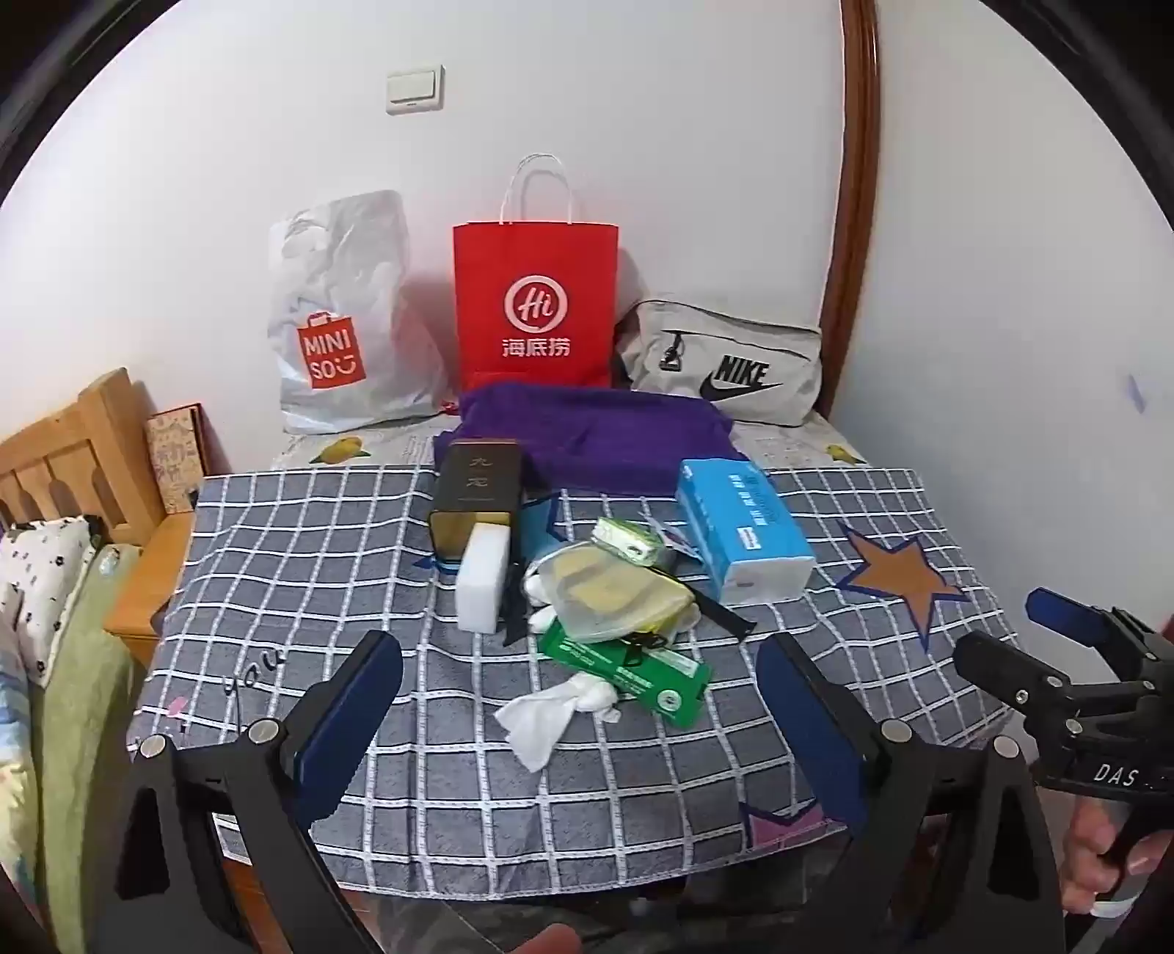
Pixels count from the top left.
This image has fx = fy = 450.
Q: If a grayscale depth render shows close things white and distant things black, which would be blacker, the grey Nike pouch or the green packet @ (666, 680)?
A: the grey Nike pouch
Q: Moving straight at a fixed speed, which of the white sponge block @ (486, 555) or the grey Nike pouch would take the camera fewer seconds to touch?
A: the white sponge block
Q: Consider two statements: the white sponge block @ (486, 555) is to the right of the grey Nike pouch, and the white sponge block @ (486, 555) is to the left of the grey Nike pouch. Which statement fails, the first claim or the second claim?
A: the first claim
Q: Which way would you flick the grey Nike pouch, right or left from the camera's view, to shrink its gap to the white sponge block @ (486, 555)?
A: left
